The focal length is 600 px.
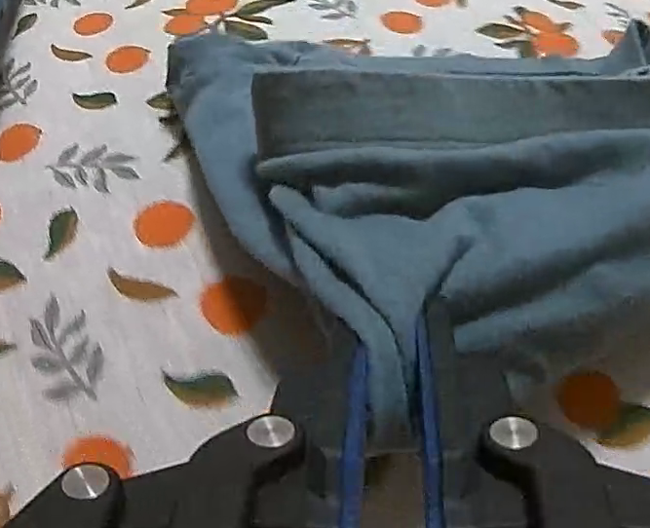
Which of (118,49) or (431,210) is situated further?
(118,49)

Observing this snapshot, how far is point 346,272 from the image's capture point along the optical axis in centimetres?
12.7

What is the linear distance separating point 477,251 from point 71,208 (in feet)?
0.40

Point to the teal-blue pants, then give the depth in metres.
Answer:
(487, 190), 0.140 metres

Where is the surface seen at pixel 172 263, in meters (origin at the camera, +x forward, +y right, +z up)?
(0.168, -0.043, -0.001)

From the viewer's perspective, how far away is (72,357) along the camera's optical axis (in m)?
0.15

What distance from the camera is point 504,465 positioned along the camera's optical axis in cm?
7.4

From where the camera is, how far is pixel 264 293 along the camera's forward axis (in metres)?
0.16

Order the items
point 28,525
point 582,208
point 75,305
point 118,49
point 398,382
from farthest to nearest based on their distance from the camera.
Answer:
point 118,49, point 75,305, point 582,208, point 398,382, point 28,525

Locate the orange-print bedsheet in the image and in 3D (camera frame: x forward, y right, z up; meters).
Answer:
(96,299), at (0.159, -0.063, -0.011)

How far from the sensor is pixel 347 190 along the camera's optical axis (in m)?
0.14

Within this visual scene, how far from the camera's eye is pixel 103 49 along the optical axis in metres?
0.22

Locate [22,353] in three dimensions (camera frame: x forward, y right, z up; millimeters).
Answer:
(148, -82, -26)

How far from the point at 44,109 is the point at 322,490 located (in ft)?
0.60

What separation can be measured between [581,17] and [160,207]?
0.22 m

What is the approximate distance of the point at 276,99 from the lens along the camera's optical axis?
0.14 metres

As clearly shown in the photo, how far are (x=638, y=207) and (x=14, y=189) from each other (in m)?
0.18

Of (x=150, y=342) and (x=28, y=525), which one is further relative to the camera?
(x=150, y=342)

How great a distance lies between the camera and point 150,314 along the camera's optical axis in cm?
15.8
